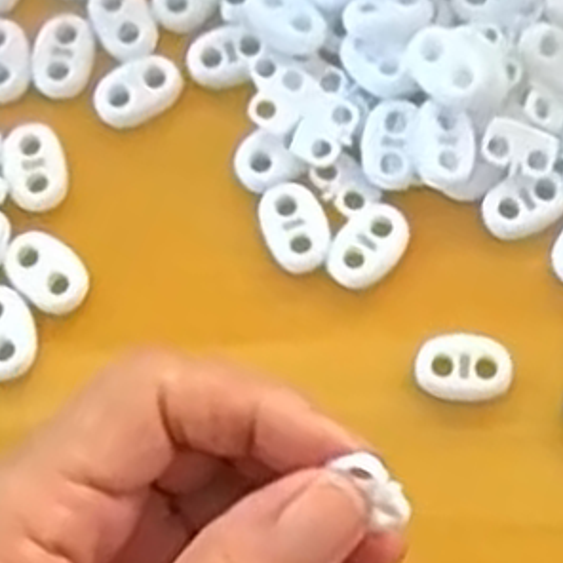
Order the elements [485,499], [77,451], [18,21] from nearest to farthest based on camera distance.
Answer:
[77,451]
[485,499]
[18,21]

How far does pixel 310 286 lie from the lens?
337 millimetres

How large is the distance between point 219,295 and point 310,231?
0.027 meters

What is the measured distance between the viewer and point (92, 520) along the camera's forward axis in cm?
26.5

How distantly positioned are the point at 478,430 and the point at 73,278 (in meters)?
0.103

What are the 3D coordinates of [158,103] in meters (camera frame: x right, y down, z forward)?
(-0.031, -0.045, 0.351)

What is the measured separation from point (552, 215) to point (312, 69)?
7.0cm

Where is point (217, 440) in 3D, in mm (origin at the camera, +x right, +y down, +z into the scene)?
(-12, 30, 269)

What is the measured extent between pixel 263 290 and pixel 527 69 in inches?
3.31

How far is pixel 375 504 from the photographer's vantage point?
26.9cm

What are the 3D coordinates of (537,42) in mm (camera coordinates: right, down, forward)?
(62, -58, 334)

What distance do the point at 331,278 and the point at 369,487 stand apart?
0.080m

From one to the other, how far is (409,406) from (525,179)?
0.062 m

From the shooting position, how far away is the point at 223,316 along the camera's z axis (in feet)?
1.096

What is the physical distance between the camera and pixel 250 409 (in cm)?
26.6

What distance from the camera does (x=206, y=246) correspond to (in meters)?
0.340

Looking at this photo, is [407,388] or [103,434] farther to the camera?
[407,388]

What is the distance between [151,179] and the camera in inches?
13.68

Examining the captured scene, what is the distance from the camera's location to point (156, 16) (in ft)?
1.166

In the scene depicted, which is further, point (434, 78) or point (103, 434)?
point (434, 78)

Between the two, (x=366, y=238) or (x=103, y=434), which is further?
(x=366, y=238)

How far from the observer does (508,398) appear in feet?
1.080

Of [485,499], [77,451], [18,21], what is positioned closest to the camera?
[77,451]
